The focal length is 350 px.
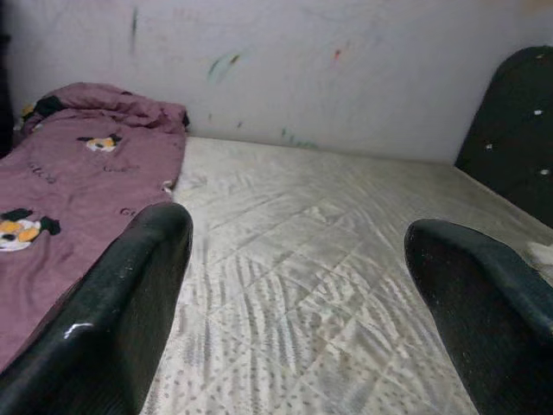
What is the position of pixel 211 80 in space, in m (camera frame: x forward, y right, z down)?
(1.326, -0.255, -0.475)

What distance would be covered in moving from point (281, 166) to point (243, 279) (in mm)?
643

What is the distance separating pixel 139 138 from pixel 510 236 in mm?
1269

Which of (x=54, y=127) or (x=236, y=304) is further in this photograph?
(x=54, y=127)

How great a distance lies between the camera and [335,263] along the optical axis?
2.690 ft

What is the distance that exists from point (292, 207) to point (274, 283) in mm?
339

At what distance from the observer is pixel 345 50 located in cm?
136.5

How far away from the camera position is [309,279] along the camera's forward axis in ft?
2.471

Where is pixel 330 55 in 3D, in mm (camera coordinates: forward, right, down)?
(1365, 203, -587)

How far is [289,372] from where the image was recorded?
548 millimetres

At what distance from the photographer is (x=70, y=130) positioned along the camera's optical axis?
44.12 inches

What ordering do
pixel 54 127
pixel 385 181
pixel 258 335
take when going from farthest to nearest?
1. pixel 385 181
2. pixel 54 127
3. pixel 258 335

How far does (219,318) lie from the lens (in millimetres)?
618

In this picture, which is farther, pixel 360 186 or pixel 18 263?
pixel 360 186

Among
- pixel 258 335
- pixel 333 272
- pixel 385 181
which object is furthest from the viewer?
pixel 385 181

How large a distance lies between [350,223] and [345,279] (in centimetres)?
26.0

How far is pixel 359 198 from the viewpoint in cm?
116.3

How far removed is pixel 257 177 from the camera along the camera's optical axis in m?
1.159

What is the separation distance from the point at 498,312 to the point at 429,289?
0.026 m

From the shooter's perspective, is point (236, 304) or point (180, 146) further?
point (180, 146)

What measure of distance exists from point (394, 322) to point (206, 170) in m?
0.729

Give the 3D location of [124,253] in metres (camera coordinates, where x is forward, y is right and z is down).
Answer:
(0.070, -0.031, 0.010)

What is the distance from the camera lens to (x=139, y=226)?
8.2 centimetres
